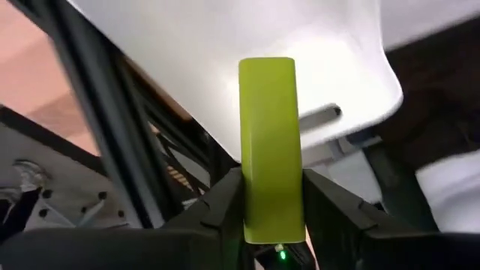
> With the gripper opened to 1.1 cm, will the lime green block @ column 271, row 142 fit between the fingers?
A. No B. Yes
A. No
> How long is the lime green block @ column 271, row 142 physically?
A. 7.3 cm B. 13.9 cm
A. 7.3 cm
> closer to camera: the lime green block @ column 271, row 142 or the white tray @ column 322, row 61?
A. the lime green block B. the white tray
A. the lime green block
